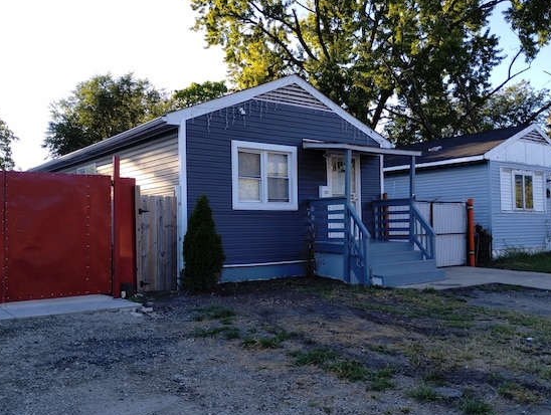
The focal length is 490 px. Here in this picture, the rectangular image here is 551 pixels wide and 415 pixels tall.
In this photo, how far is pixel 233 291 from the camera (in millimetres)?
9128

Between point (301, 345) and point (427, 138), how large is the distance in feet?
93.3

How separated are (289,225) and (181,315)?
14.9 ft

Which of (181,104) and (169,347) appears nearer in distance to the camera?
(169,347)

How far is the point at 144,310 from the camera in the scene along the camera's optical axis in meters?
7.34

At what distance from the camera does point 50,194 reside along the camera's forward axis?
25.8 ft

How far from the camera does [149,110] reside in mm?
34600

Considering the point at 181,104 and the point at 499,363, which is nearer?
the point at 499,363

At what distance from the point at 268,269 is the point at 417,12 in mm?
19904

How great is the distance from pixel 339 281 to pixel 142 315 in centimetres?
463

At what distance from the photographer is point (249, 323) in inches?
259

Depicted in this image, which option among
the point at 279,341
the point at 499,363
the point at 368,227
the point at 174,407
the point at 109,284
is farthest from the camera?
the point at 368,227

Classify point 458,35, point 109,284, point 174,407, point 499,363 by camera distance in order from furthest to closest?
point 458,35
point 109,284
point 499,363
point 174,407

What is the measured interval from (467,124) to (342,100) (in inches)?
381

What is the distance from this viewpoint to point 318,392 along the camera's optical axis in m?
3.99

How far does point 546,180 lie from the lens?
692 inches

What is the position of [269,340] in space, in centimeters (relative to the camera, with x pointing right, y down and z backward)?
(-6, 149, -558)

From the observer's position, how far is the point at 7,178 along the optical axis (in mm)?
7541

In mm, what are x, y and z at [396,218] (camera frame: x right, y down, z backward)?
(3170, 289, -12849)

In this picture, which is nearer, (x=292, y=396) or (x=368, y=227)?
(x=292, y=396)

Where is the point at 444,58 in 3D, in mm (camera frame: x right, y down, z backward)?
(8621, -7570, -24850)

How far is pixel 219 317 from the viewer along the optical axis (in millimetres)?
6952

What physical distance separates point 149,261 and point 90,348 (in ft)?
12.7
